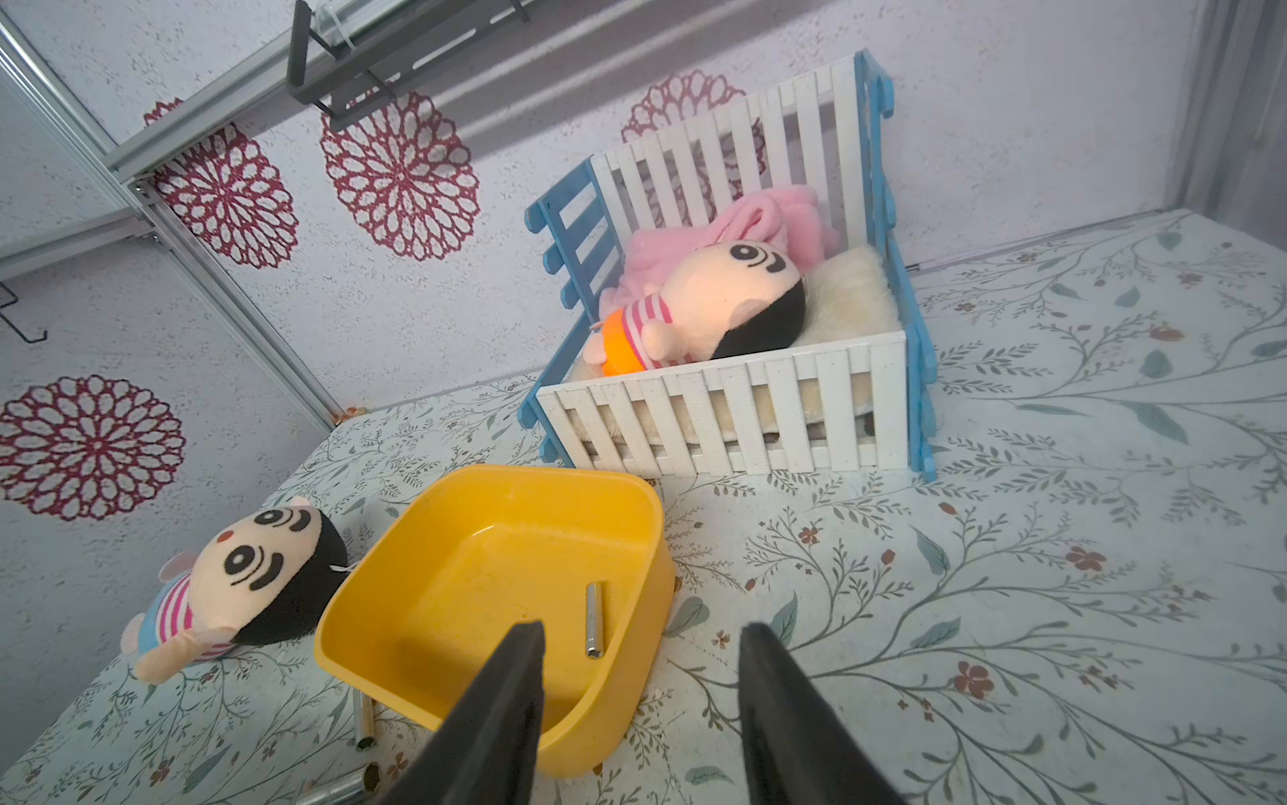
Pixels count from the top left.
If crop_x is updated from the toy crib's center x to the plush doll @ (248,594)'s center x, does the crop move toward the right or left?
left

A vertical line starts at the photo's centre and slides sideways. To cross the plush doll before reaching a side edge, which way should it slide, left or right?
left

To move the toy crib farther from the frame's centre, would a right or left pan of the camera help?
left

